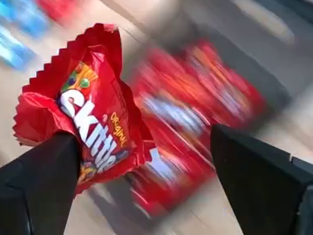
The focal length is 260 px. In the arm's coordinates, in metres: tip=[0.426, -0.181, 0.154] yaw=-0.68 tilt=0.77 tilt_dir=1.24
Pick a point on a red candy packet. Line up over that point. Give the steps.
Red candy packet: at (92, 119)
Going straight down, the gripper lands at: (187, 164)
Error right in the image ~ -0.019 m
Error up in the image ~ 0.004 m
Image right, in the arm's axes = (cos(yaw), sin(yaw)) = (cos(-0.68), sin(-0.68)) = (0.778, -0.629)
Image up, in the arm's axes = (-sin(yaw), cos(yaw)) = (0.629, 0.778)
Move = error right * image right + error up * image up = -0.019 * (0.778, -0.629) + 0.004 * (0.629, 0.778) = (-0.012, 0.015) m
New position = tip + move = (0.426, -0.181) + (-0.012, 0.015) = (0.414, -0.166) m
Distance to move = sqrt((-0.012)**2 + 0.015**2) = 0.019 m
Lined up before moving (within 0.02 m)? 0.019 < 0.02, so yes
